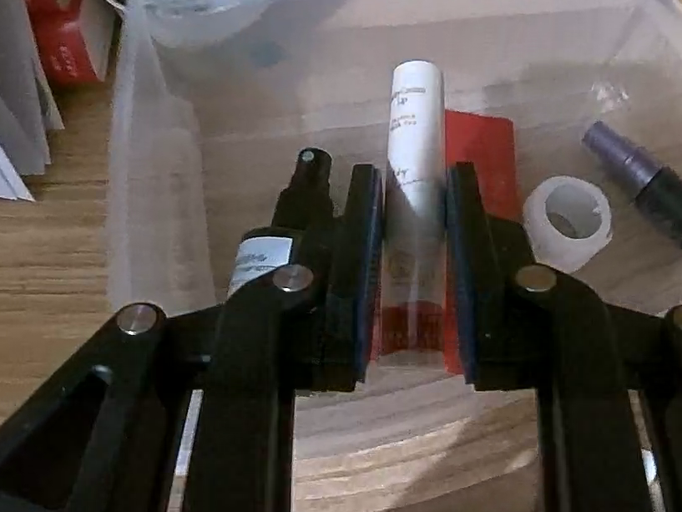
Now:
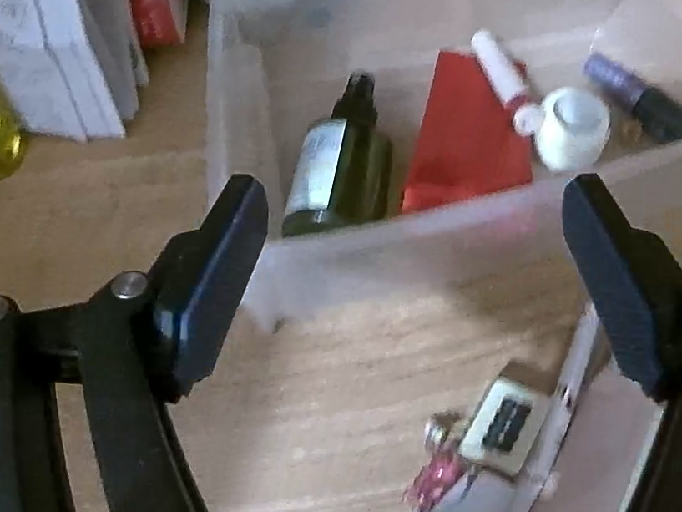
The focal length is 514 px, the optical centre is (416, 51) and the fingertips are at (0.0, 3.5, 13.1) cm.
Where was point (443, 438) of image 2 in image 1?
out of view
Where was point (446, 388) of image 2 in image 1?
out of view
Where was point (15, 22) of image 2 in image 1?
out of view
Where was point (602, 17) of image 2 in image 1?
[604, 63]
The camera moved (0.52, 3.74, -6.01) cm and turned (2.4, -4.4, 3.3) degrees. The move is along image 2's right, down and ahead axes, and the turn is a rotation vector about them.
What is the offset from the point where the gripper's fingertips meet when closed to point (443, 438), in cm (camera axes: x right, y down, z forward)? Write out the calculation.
Same point in image 1: out of view, so can't triangulate
Depth ≈ 15.6 cm
Right of the camera ≈ 1.0 cm
Down from the camera ≈ 14.8 cm
Offset = (right, down, depth) − fingertips = (1.0, 14.8, 15.6) − (0.0, 3.5, 13.1) = (1.0, 11.3, 2.5) cm
Is that point where the fingertips would close? no
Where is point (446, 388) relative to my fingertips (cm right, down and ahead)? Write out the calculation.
Same point in image 1: out of view, so can't triangulate
Depth ≈ 17.4 cm
Right of the camera ≈ 1.2 cm
Down from the camera ≈ 13.6 cm
Offset = (right, down, depth) − fingertips = (1.2, 13.6, 17.4) − (0.0, 3.5, 13.1) = (1.2, 10.1, 4.3) cm
Is that point where the fingertips would close? no
